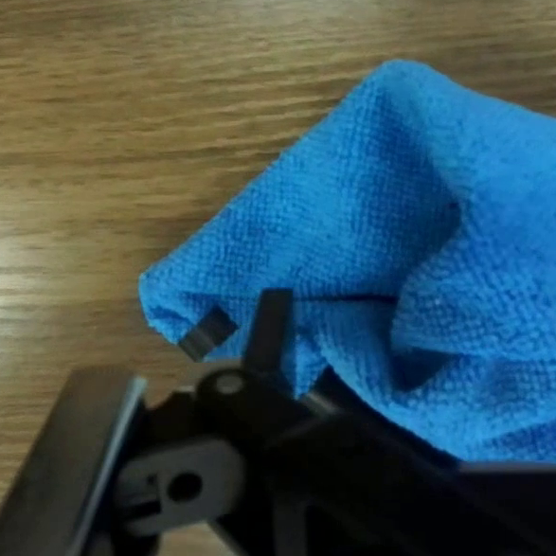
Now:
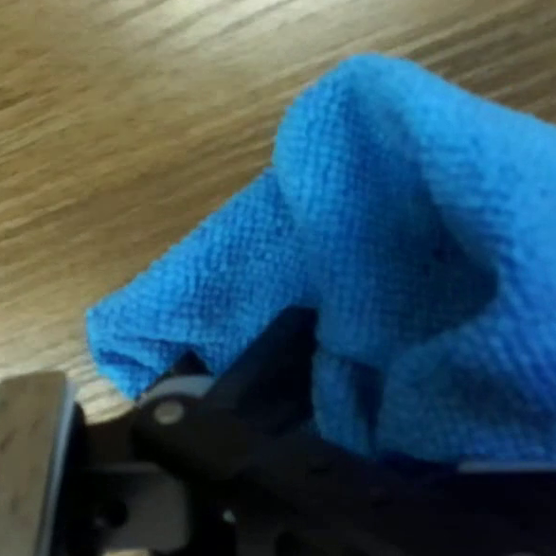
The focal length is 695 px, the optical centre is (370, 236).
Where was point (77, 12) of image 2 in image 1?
out of view
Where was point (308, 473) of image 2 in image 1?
on the gripper
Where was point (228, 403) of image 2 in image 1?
on the gripper
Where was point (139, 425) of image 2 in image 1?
on the gripper
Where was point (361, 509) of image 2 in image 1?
on the gripper
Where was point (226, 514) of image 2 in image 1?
on the gripper
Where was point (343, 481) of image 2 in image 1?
on the gripper
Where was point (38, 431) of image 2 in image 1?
on the gripper
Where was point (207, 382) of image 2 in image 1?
on the gripper
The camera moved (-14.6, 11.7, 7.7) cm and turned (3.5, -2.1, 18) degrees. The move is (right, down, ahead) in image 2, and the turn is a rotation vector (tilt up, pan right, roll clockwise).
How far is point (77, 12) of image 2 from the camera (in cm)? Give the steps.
Match in image 1: out of view, so can't triangulate
Estimated depth ≈ 15.1 cm
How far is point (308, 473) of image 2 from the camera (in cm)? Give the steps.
Match in image 1: it moves with the camera, so can't triangulate
Estimated depth ≈ 8.7 cm
